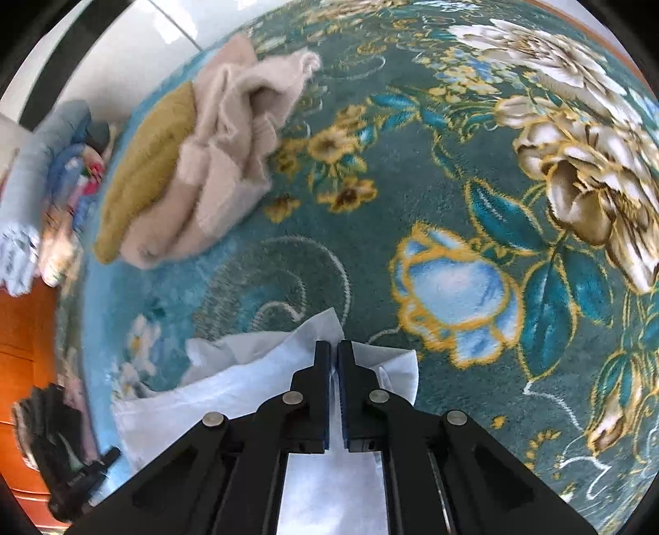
**Question:** Which one is farther, camera-wise: the surface at 136,330 or the surface at 442,87?
**Answer:** the surface at 136,330

**Question:** What is the distance between the camera and the surface at 295,419? I need it in m.
**Answer:** 0.07 meters

**Question:** Could you estimate how far the surface at 127,301 is from the camera? I need it in m.
**Answer:** 0.28 meters

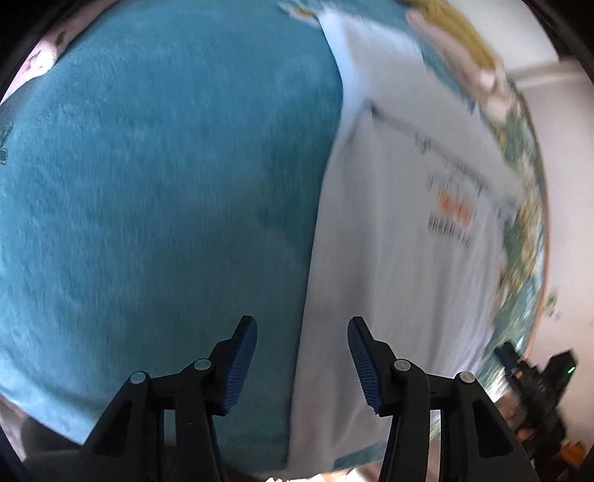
**Question:** Which one is farther, camera-wise: the surface at 443,373 or the surface at 384,312?
**Answer:** the surface at 443,373

**Question:** What is the distance between the camera and the surface at 402,339? I need it in m.
**Answer:** 0.18 meters

**Question:** Could you estimate how far the surface at 364,231 is from the camera? I need it in m.
**Answer:** 0.15 meters

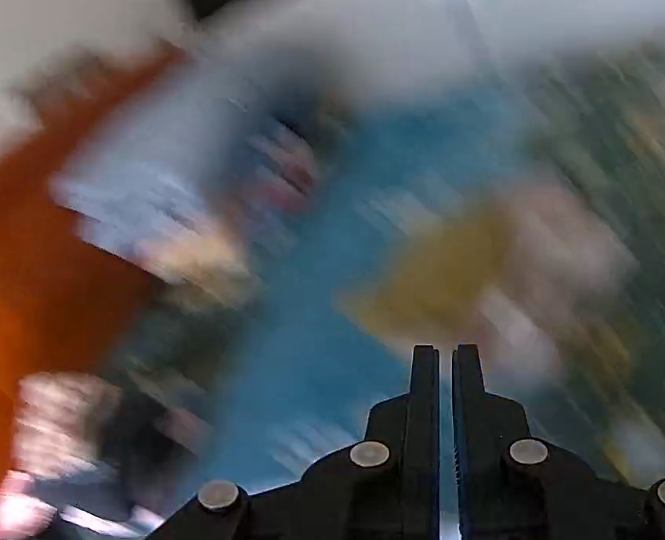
**Question:** Which one is farther, camera-wise: the surface at 163,469 or the surface at 364,329?
**Answer:** the surface at 364,329

**Question:** What is the distance between the camera and the surface at 454,237? I need it in m.
**Answer:** 0.73 meters

**Question:** Could you estimate how far the surface at 309,64 is from the camera? I need it in m.
**Answer:** 1.42 meters

